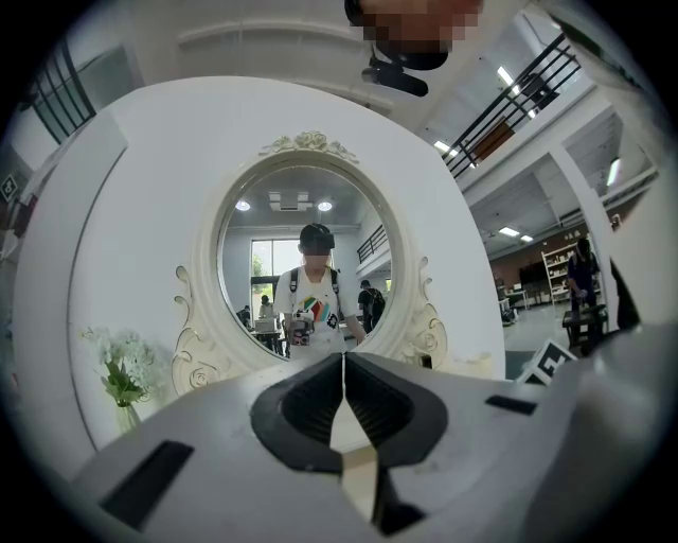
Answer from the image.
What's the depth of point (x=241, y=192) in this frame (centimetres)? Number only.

36.0

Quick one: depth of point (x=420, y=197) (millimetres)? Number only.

550

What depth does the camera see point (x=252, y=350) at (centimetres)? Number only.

26.9

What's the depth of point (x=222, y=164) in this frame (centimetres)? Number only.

33.4

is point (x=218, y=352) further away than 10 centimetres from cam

Yes

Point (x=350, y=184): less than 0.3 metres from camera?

No

